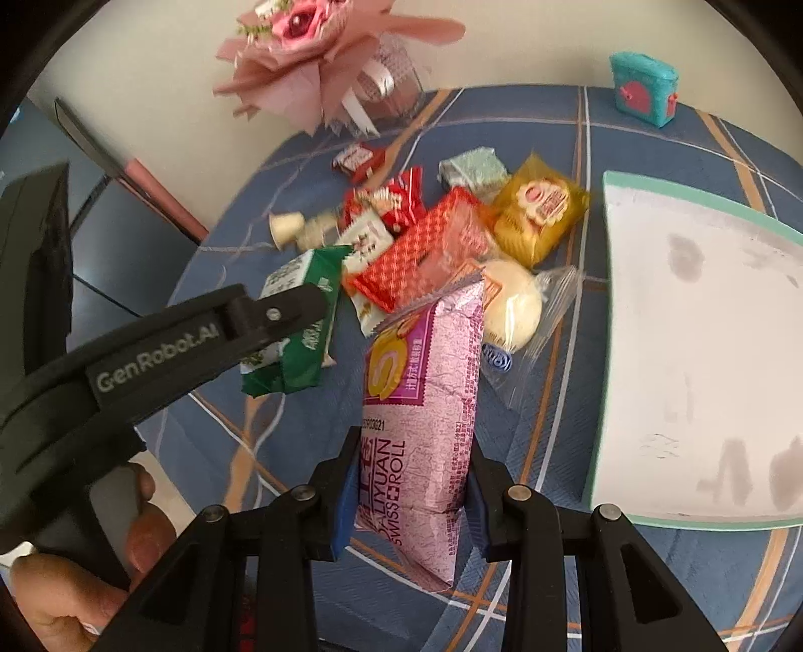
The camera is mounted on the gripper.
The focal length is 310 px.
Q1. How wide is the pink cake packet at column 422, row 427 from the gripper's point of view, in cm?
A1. 3.4 centimetres

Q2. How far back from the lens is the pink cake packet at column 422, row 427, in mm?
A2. 83 millimetres

